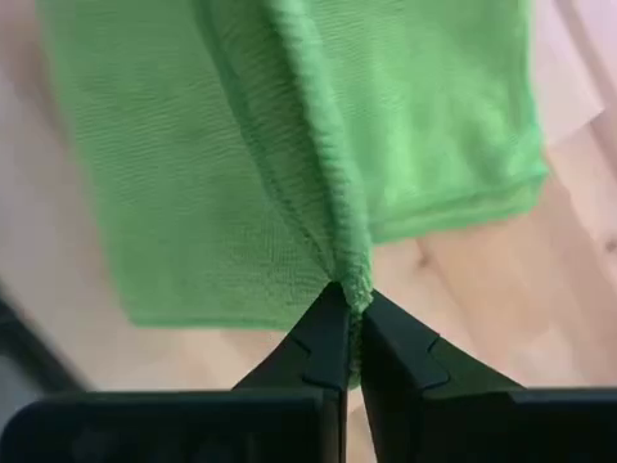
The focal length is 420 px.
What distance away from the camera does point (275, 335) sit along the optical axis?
0.22 metres

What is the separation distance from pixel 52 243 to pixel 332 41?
0.17 metres

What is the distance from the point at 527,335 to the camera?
24.5cm

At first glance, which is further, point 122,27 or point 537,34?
point 537,34

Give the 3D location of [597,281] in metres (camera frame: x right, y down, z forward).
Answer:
(0.175, 0.030, 0.246)

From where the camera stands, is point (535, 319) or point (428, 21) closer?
point (428, 21)

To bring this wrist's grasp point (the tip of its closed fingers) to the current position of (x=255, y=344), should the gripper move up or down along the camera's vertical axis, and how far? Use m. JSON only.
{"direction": "down", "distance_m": 0.041}

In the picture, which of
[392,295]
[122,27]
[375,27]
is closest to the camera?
[122,27]

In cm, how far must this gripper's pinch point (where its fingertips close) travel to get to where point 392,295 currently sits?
12.5

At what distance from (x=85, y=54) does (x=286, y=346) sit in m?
0.18

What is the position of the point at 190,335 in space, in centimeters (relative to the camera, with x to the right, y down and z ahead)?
(-6.0, 5.3, 21.6)

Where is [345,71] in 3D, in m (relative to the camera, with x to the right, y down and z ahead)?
(0.018, -0.078, 0.204)

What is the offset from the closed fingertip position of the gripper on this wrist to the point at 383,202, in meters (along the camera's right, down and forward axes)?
(0.025, -0.033, 0.106)

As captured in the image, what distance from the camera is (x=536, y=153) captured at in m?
0.22

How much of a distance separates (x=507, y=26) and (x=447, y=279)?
5.37 inches

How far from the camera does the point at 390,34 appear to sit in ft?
0.67

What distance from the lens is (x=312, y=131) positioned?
0.11 meters

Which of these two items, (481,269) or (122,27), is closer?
(122,27)

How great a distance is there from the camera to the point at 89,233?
0.664 feet

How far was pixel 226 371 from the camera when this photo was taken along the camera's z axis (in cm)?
22.1

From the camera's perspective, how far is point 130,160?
193mm

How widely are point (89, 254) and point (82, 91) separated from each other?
0.246 ft

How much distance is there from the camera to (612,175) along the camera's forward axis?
0.782 feet

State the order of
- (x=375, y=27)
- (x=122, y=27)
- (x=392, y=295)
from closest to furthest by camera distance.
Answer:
(x=122, y=27) < (x=375, y=27) < (x=392, y=295)

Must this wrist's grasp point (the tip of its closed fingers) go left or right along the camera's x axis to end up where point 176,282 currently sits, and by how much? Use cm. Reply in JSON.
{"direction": "left", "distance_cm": 7.7}

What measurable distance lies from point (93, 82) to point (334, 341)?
0.17 meters

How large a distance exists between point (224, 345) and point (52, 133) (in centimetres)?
13.1
